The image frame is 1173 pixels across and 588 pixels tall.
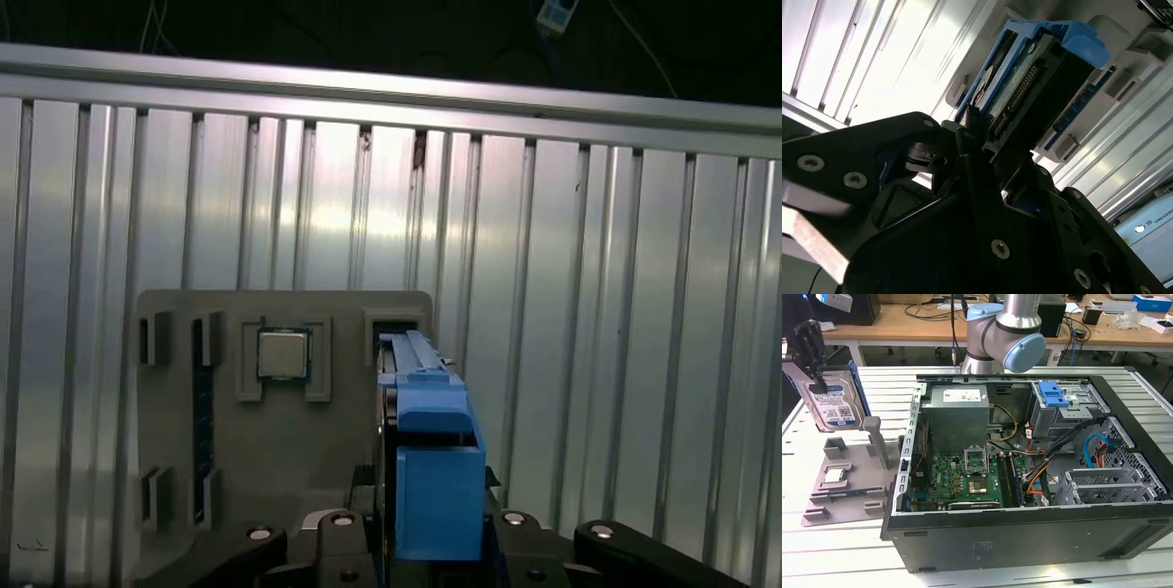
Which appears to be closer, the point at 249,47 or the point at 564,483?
the point at 564,483

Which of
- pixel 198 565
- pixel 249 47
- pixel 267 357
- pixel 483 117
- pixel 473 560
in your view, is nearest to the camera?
pixel 198 565

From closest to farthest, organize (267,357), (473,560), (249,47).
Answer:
1. (473,560)
2. (267,357)
3. (249,47)

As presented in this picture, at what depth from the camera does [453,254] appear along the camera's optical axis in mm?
352

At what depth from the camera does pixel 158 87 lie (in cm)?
34.3

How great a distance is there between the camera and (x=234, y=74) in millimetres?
343

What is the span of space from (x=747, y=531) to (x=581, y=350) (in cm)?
18.8

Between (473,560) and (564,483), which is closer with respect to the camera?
(473,560)

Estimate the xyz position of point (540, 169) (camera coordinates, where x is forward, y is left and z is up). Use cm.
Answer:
(35.3, -11.1, 9.5)

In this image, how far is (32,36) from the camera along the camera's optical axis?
1.154 m

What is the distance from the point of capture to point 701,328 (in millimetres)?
359

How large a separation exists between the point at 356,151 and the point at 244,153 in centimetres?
8.1

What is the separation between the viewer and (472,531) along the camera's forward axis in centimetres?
11.4

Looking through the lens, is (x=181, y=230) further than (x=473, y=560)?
Yes

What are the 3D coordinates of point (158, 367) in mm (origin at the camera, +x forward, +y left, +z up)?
(338, 161, -47)

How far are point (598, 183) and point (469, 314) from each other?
136 millimetres

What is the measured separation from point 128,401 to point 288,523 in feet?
0.476

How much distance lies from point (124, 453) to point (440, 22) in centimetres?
117.4

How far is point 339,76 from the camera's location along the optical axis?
0.346 metres

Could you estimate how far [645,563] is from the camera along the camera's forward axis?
3.89 inches

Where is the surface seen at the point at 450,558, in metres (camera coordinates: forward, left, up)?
(0.114, -0.015, -0.061)

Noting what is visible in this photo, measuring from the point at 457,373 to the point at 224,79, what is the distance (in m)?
0.266

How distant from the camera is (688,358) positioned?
35.9 cm
